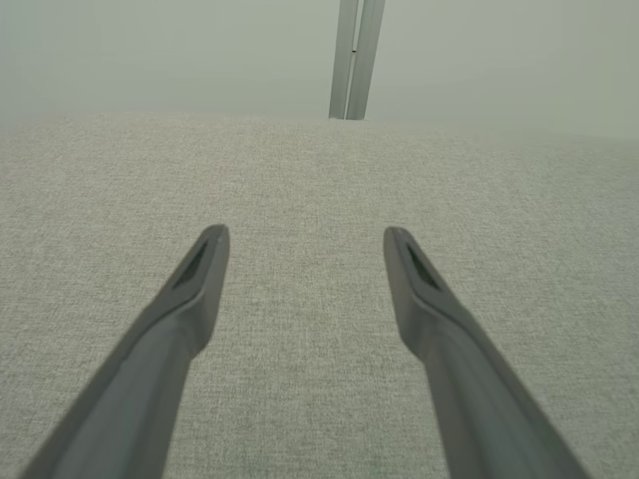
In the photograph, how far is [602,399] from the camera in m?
0.200

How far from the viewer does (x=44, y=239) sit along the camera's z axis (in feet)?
0.800

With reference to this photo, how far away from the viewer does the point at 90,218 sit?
263mm

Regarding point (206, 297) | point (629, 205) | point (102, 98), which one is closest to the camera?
point (206, 297)

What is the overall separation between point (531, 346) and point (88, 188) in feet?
1.052

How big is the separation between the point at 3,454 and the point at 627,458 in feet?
0.901

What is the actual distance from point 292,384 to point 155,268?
11.1cm

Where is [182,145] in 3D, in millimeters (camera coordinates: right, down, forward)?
(-131, -90, 356)

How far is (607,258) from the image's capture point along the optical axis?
0.275m

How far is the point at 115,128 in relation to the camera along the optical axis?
386 mm

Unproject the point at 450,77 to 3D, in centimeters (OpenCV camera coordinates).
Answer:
(25.9, -32.1, 75.6)

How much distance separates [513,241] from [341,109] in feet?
1.864

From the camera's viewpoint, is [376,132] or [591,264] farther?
[376,132]

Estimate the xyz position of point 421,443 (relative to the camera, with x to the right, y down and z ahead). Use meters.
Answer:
(0.045, 0.090, 0.178)

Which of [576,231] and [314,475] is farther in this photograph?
[576,231]

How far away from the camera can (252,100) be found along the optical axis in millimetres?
746

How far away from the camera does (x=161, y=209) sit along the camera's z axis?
0.275 meters

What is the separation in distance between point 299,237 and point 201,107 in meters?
0.584

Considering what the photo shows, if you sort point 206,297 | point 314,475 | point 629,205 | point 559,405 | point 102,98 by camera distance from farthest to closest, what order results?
point 102,98
point 629,205
point 559,405
point 314,475
point 206,297

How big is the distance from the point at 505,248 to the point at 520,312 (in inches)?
2.19

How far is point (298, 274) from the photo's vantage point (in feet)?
0.784

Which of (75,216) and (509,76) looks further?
(509,76)

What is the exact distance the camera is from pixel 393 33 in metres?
0.694
